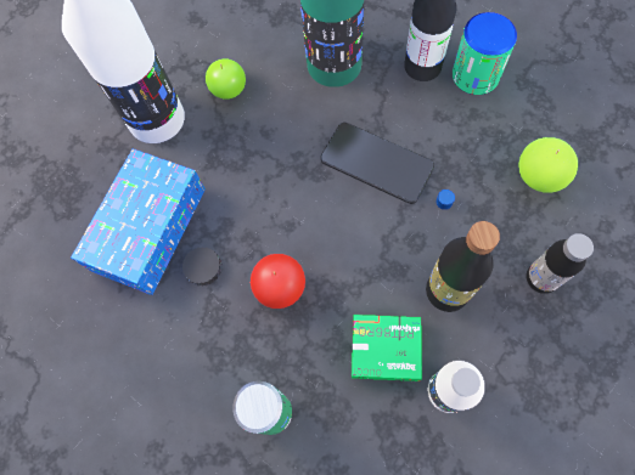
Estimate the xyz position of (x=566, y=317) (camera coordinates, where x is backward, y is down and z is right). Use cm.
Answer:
(-79.1, 10.7, 33.2)

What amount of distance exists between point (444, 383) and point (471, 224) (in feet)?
0.84

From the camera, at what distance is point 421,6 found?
2.561ft

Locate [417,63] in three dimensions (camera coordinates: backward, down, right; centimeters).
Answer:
(-88.1, -26.4, 15.3)

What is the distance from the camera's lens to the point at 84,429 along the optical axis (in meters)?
0.78

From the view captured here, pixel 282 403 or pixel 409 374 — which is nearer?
pixel 282 403

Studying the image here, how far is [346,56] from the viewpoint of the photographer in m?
0.85

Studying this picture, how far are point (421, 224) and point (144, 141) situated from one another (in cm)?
43.8

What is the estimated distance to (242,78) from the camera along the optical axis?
0.89m

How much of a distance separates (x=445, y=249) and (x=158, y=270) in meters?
0.39

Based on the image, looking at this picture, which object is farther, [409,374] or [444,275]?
[409,374]

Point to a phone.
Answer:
(377,162)

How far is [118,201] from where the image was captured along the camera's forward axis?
804 millimetres

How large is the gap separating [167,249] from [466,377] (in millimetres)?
427

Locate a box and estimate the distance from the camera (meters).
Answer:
(387,348), 0.762 meters

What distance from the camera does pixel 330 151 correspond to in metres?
0.88

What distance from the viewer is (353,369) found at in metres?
0.76

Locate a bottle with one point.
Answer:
[560,264]

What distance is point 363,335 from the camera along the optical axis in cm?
76.9
